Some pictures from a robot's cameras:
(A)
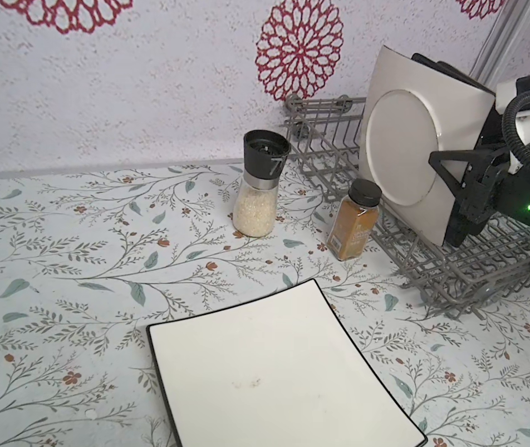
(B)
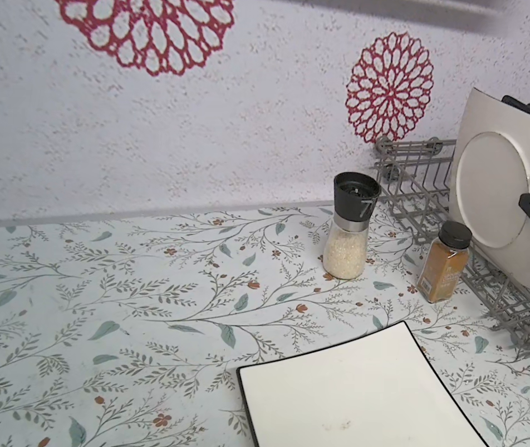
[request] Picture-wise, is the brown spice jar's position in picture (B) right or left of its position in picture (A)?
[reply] Right
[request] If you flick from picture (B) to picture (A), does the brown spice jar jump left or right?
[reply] Left
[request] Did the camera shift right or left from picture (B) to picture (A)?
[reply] Right
